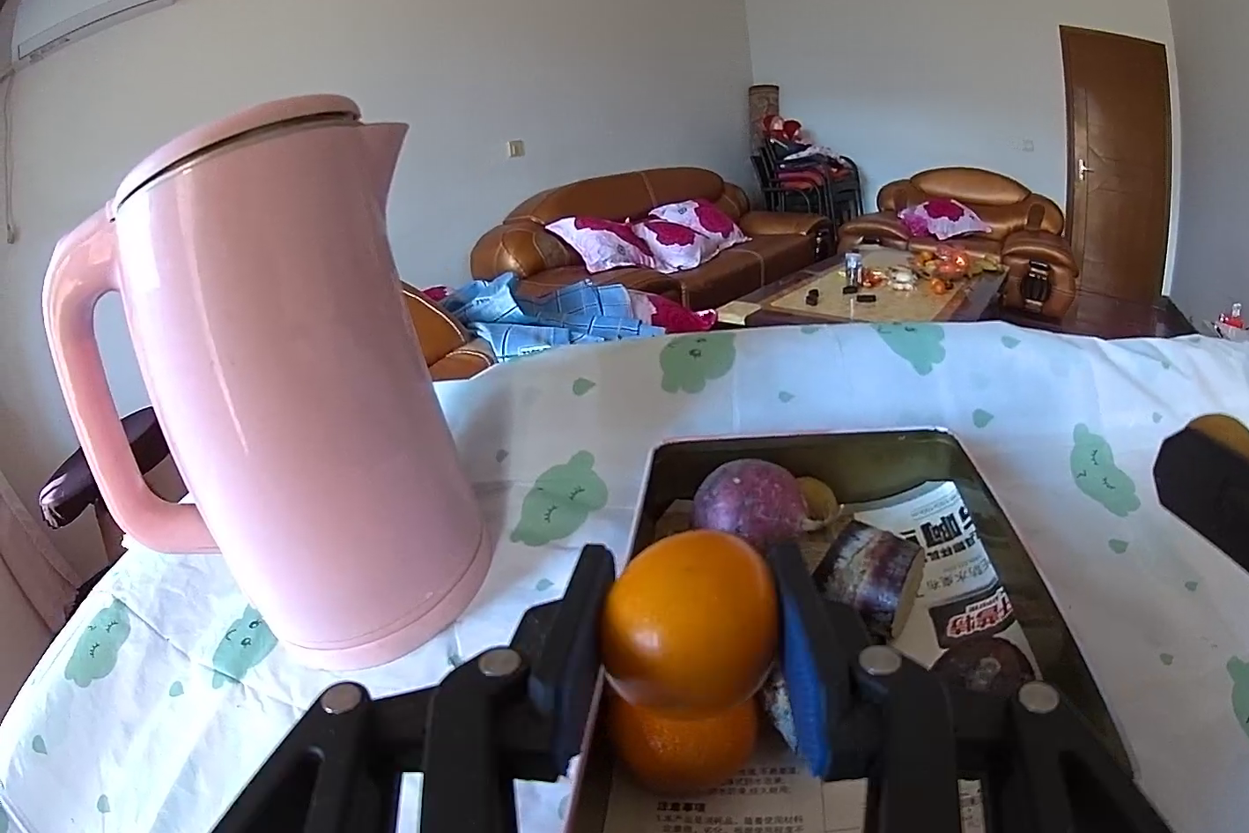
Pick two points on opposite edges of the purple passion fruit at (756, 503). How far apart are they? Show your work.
True size ≈ 5.0 cm
Endpoints: (701, 483), (814, 525)
Apparent size = √((814 − 701)² + (525 − 483)²) = 121 px
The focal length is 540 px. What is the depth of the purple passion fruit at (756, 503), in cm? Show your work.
Depth = focal length × true size ÷ apparent size = 540 × 5.0 ÷ 121 = 22.3 cm
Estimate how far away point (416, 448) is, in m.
0.21
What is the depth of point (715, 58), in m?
3.52
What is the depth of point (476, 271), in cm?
239.7
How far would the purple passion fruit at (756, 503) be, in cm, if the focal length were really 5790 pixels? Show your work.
Depth = focal length × true size ÷ apparent size = 5790 × 5.0 ÷ 121 = 239.3 cm
